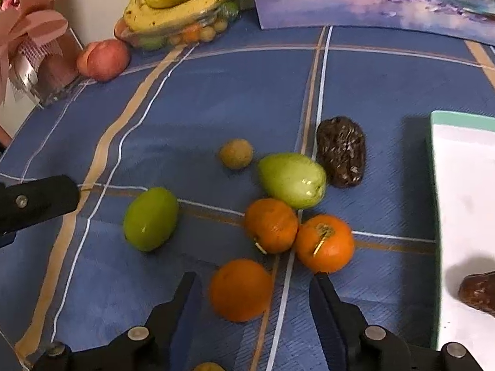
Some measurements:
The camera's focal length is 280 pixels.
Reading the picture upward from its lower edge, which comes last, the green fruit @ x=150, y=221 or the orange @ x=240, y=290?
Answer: The green fruit.
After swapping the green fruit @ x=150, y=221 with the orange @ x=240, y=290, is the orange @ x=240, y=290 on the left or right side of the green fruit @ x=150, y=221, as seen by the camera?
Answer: Left.
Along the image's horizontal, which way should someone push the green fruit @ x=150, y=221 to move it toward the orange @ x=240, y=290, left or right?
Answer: Right.
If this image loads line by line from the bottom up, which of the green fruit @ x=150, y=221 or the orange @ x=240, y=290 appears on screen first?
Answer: The orange.
